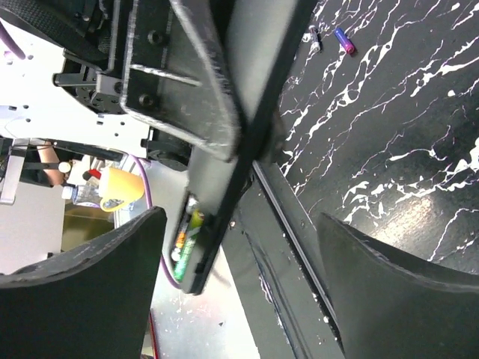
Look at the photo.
Say how far the tool tip is from the green battery @ [195, 224]. (Unit: mm)
24 mm
